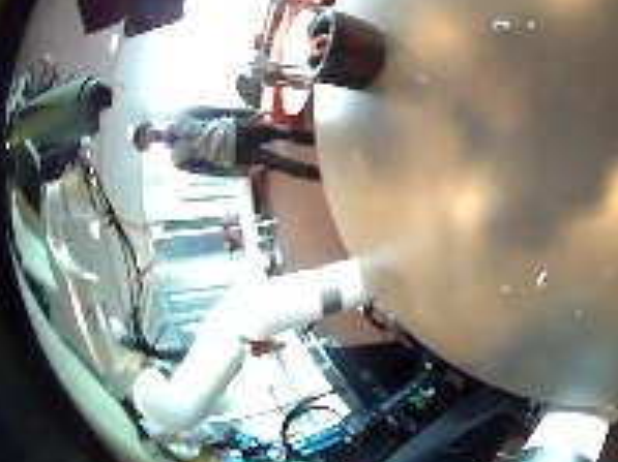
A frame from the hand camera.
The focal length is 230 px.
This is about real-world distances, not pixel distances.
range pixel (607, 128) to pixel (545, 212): 8.8 centimeters
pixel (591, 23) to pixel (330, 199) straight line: 52.2 centimeters
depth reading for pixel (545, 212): 12.4 centimeters
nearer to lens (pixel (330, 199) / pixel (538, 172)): pixel (538, 172)
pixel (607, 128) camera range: 5.7 centimeters
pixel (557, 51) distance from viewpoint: 6.9 centimeters
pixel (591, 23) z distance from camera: 3.2 centimeters
